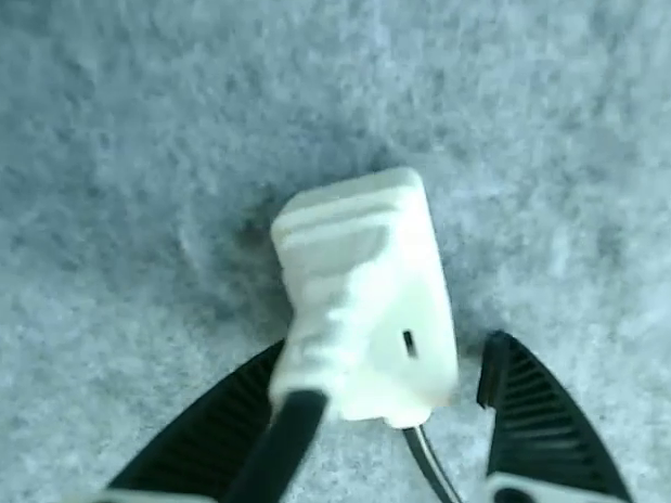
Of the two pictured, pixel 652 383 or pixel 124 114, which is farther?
pixel 652 383

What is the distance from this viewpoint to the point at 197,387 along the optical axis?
0.132m

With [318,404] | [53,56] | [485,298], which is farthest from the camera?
[485,298]

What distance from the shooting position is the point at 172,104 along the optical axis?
0.102 m

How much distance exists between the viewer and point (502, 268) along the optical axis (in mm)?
118

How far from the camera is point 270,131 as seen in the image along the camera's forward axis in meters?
0.104

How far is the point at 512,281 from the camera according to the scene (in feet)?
0.390

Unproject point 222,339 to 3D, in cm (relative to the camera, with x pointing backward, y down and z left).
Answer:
(-12.6, 2.3, 2.9)

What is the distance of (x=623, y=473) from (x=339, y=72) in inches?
5.67

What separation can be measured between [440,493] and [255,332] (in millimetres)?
74

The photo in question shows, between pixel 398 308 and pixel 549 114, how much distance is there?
5.2 centimetres

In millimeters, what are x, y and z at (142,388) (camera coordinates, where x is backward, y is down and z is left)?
(-132, 36, 51)

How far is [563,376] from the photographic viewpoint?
0.131m

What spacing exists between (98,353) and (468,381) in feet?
0.318

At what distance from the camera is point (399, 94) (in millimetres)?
102

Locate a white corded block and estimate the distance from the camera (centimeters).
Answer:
(366, 293), 8.9 centimeters

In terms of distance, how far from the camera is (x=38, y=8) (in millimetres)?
94

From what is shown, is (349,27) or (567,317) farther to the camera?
(567,317)

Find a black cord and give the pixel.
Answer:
(283, 447)
